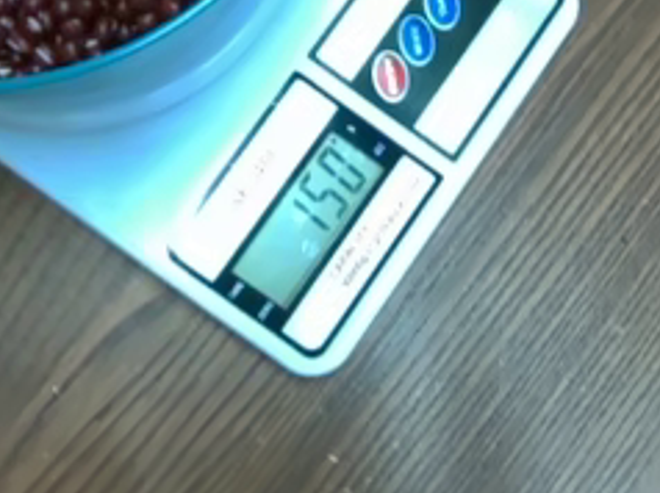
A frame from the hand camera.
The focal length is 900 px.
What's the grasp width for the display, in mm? 21 millimeters
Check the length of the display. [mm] 50 millimeters
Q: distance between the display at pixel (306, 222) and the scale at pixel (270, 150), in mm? 24 millimeters
